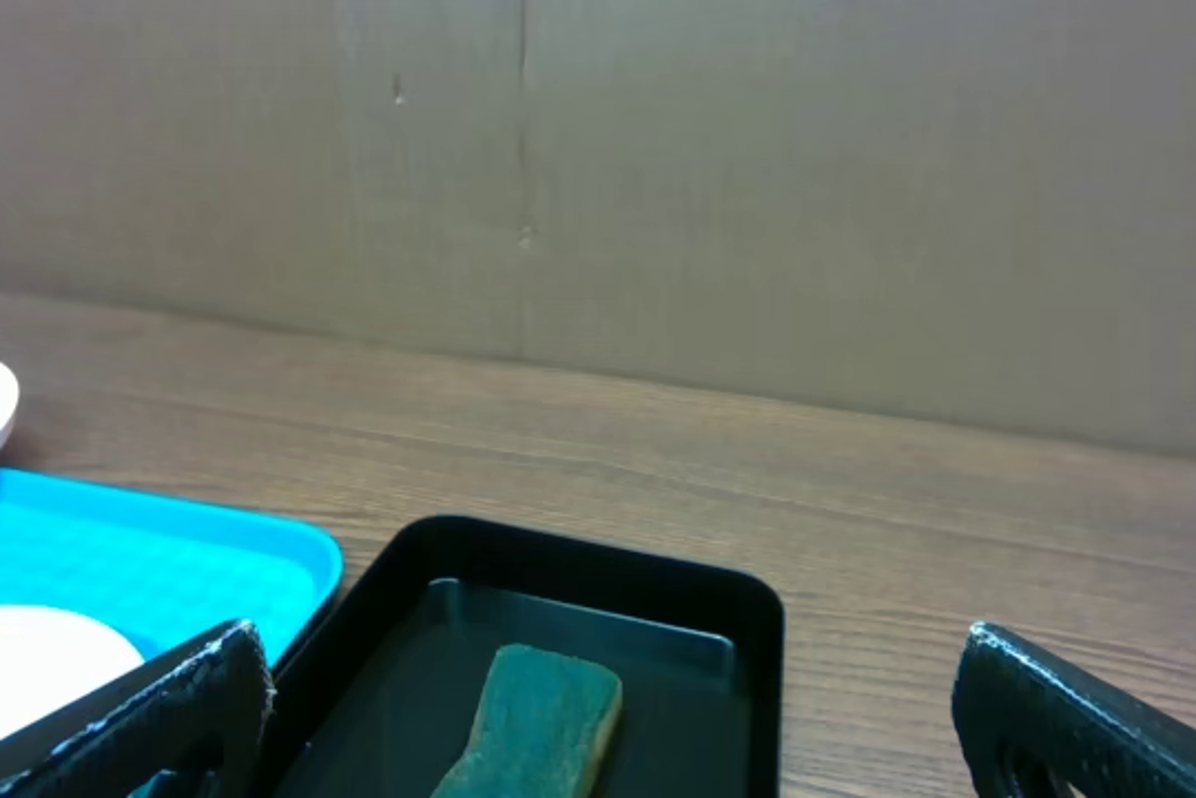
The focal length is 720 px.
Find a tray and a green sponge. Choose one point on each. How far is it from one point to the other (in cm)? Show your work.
Tray: pixel (477, 586), depth ~ 37.3 cm
Green sponge: pixel (552, 697), depth ~ 28.1 cm
Difference in the image plane ~ 5.0 cm
Depth difference = 37.3 - 28.1 = 9.2 cm
Total distance = sqrt(difference in the image plane**2 + depth difference**2) = sqrt(5.0**2 + 9.2**2) = 10.5 cm
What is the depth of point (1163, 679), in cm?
35.2
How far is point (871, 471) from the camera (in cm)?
51.8
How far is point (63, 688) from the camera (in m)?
0.288
